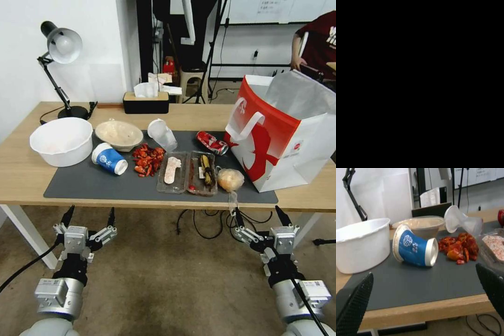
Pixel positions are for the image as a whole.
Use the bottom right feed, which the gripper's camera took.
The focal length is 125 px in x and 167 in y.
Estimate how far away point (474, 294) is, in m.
0.24
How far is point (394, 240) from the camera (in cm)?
35.3
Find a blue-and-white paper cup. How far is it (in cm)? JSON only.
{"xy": [415, 248], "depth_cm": 32.4}
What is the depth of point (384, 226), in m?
0.39
